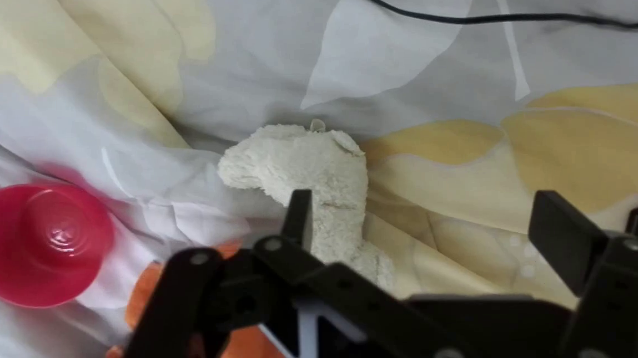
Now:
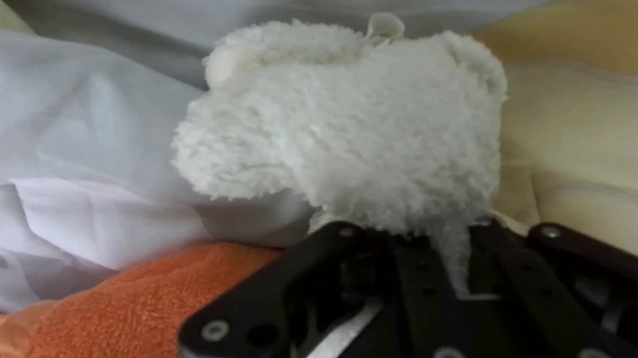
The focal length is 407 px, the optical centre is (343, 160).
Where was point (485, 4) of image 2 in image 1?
[376, 130]
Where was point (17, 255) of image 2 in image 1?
[169, 239]
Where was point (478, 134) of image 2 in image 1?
[347, 191]
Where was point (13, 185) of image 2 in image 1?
[172, 206]
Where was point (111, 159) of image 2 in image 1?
[212, 195]
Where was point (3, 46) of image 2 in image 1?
[179, 153]
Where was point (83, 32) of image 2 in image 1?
[205, 142]
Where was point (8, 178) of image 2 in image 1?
[171, 202]
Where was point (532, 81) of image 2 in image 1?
[403, 165]
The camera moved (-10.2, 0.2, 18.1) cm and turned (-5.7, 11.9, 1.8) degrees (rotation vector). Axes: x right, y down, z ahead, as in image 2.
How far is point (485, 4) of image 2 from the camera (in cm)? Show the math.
In image 1: (376, 130)
Lens distortion: small
With the camera's turn undone = (376, 130) rotated by (5.7, -11.9, -1.8) degrees = (289, 89)
Disparity in x = 289 - 485 = -196 px
Pixels from centre = 289 - 343 = -54 px
Depth = (focal length * move right - pixels from centre * move ahead) / disparity = (407 * (-10.2) - (-54) * 18.1) / (-196) = (-4151.4 - (-977.4)) / (-196) = -3174 / (-196) = 16.2 cm
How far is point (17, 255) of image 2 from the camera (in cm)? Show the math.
In image 1: (169, 239)
Lens distortion: small
With the camera's turn undone = (169, 239) rotated by (5.7, -11.9, -1.8) degrees = (64, 212)
Disparity in x = 64 - 17 = 47 px
Pixels from centre = 64 - 343 = -279 px
Depth = (focal length * move right - pixels from centre * move ahead) / disparity = (407 * (-10.2) - (-279) * 18.1) / 47 = (-4151.4 - (-5049.9)) / 47 = 898.5 / 47 = 19.1 cm
